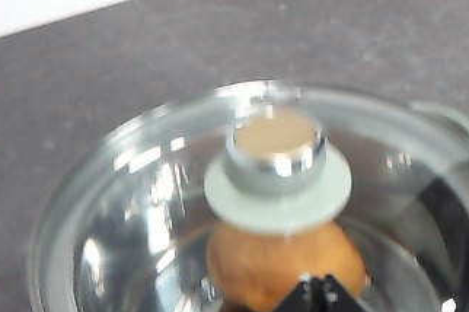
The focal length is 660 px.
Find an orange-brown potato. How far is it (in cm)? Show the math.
Pixel: (254, 268)
Endpoints: (209, 269), (364, 267)
Span in pixels = √((364 - 209)² + (269 - 267)²) = 155 px
Real span ≈ 9.0 cm
Distance = focal length · real span / span in pixels = 660 · 9.0 / 155 = 38.3 cm
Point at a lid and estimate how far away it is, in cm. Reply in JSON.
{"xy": [267, 156], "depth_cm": 28.9}
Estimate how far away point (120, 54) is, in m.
0.72
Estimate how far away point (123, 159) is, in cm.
37.7
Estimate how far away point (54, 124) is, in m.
0.63
